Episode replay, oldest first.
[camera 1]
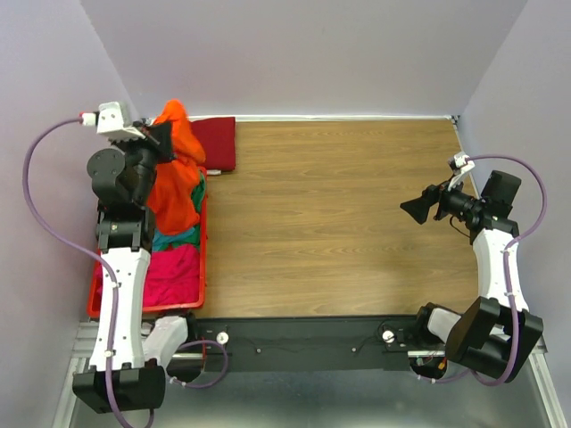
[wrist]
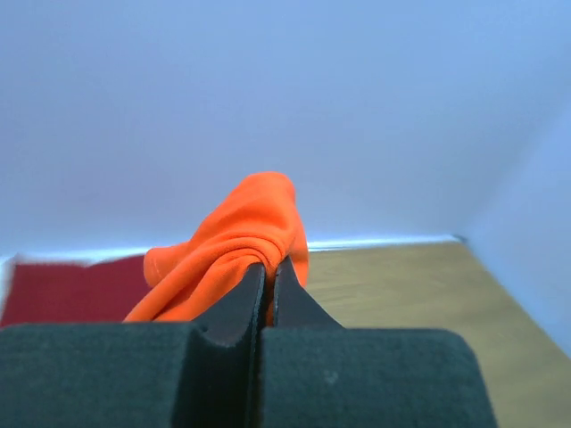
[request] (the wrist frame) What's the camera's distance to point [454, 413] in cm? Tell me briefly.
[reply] Depth: 2.9cm.
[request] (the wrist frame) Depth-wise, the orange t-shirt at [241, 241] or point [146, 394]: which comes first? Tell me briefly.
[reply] Going with point [146, 394].
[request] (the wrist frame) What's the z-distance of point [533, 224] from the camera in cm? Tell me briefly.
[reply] About 87.7cm.
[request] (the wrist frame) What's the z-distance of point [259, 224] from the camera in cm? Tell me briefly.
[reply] Around 14.2cm.
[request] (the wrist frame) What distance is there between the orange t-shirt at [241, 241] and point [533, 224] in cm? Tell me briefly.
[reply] approx 98.1cm
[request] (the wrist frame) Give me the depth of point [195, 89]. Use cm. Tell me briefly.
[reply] Depth: 52.6cm.
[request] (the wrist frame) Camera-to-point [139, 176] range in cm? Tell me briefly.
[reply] 59.7cm or so.
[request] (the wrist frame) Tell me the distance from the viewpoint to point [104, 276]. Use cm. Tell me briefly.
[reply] That's 57.4cm.
